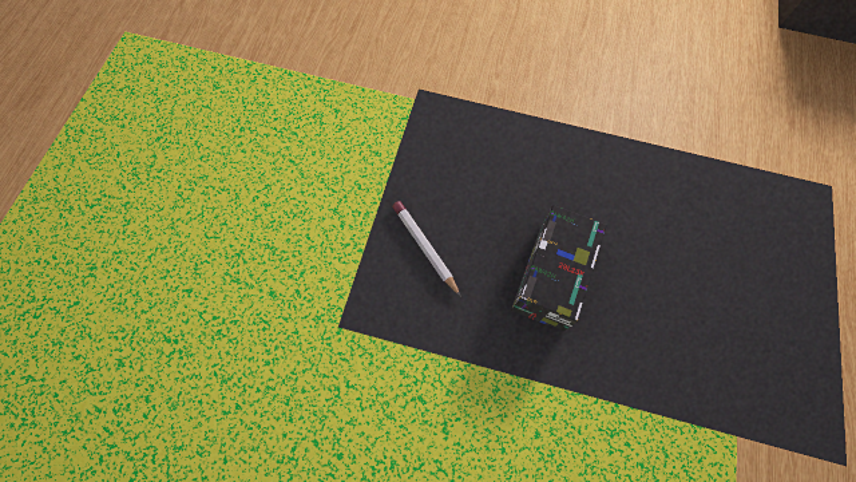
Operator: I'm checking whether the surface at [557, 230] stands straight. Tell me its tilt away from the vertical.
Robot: 90 degrees
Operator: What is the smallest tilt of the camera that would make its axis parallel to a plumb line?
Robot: 22 degrees
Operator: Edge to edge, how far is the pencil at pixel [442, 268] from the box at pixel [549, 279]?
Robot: 4.4 cm
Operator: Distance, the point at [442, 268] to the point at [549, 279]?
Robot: 9.1 cm
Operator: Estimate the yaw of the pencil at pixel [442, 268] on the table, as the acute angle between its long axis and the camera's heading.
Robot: 37 degrees
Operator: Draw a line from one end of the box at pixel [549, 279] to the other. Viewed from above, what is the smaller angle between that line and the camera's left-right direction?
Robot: 67 degrees
